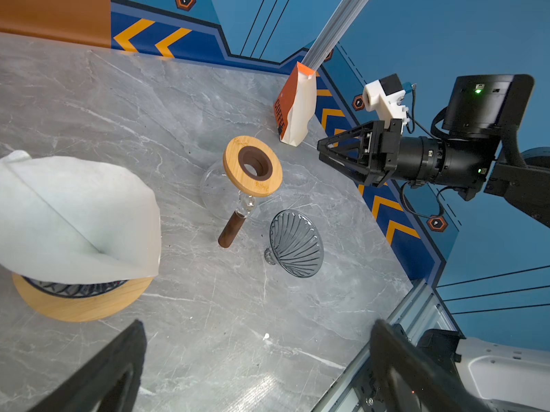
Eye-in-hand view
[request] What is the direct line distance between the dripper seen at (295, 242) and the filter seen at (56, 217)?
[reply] 13.5 in.
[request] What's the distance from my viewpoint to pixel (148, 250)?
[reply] 7.1 in.
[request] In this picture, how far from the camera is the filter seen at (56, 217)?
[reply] 7.1 in.
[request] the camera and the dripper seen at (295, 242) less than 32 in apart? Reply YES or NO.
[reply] YES.
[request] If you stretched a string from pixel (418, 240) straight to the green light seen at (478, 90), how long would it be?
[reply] 20.0 in.
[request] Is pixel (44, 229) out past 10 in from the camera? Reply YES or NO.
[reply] NO.
